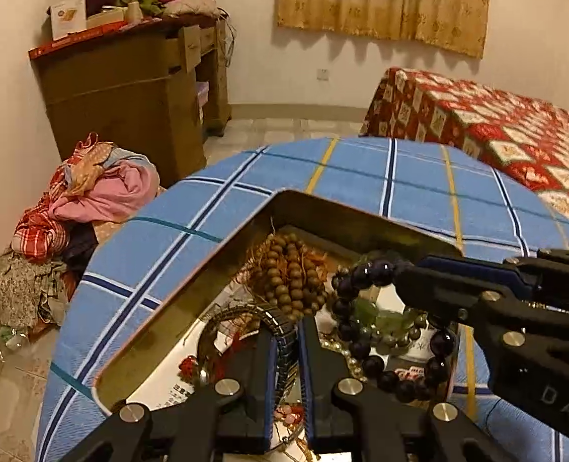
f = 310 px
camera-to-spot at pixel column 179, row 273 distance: 21.8 centimeters
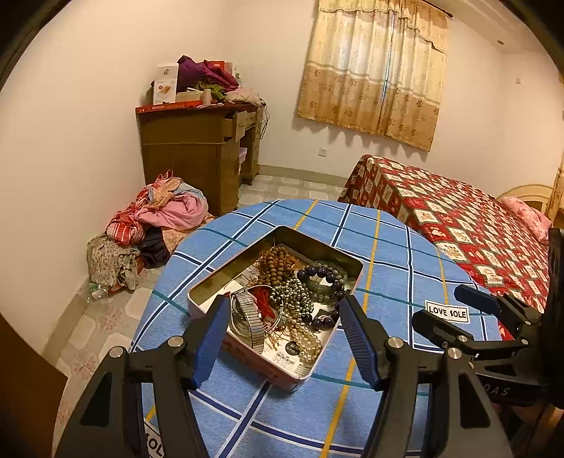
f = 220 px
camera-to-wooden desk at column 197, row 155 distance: 108.8 centimeters
